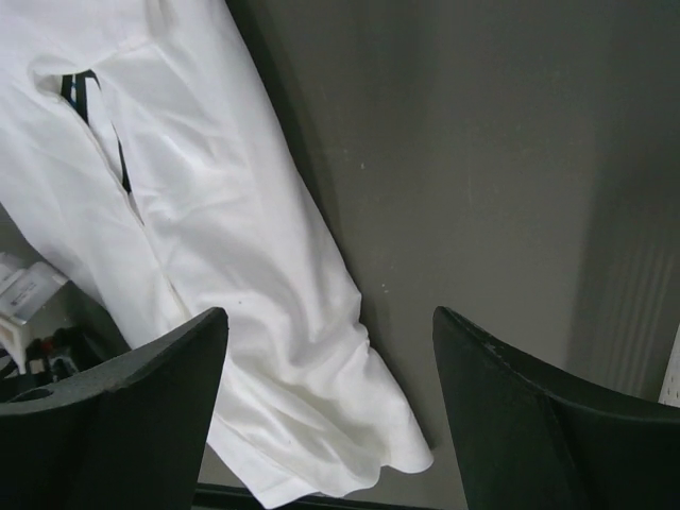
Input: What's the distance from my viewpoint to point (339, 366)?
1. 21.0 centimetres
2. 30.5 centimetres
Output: 2
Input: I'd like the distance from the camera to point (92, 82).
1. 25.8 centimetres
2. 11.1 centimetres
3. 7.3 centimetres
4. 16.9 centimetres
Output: 1
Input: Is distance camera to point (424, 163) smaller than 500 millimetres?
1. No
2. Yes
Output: 2
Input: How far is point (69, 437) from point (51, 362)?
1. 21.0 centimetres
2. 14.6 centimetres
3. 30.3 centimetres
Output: 3
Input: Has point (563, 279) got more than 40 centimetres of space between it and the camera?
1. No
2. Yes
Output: 1
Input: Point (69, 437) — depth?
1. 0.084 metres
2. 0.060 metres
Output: 2
